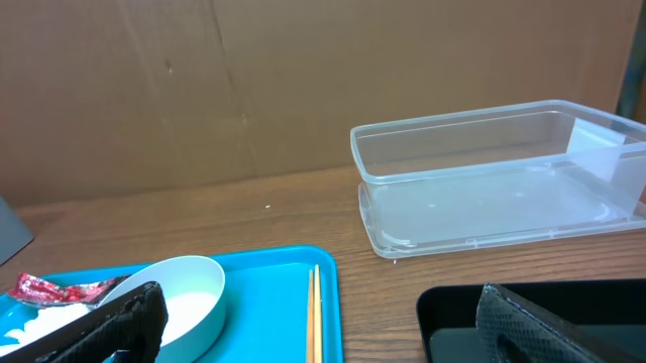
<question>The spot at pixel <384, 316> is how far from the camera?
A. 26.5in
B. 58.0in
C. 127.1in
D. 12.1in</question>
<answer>D. 12.1in</answer>
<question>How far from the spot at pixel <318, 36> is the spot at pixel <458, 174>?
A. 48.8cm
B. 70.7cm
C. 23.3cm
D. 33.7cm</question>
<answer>D. 33.7cm</answer>
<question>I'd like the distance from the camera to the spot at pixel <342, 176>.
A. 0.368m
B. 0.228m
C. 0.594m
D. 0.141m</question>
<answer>C. 0.594m</answer>
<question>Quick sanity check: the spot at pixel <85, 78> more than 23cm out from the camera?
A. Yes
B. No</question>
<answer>A. Yes</answer>
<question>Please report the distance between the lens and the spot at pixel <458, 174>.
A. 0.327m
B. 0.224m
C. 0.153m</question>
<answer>A. 0.327m</answer>
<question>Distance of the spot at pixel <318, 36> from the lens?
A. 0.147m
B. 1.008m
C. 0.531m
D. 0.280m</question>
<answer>C. 0.531m</answer>
